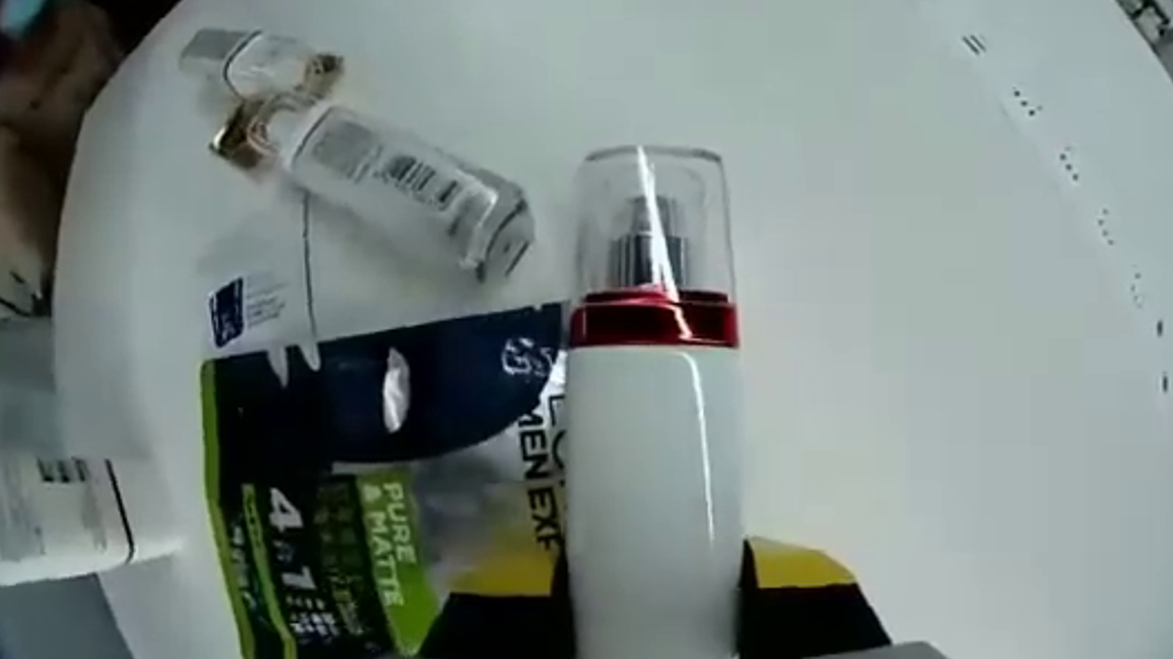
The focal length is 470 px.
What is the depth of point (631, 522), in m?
0.09
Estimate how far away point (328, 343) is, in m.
0.12
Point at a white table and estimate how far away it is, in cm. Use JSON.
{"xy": [949, 205], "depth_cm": 14.9}
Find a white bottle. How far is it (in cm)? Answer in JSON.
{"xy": [651, 542], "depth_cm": 8.9}
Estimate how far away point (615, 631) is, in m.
0.08
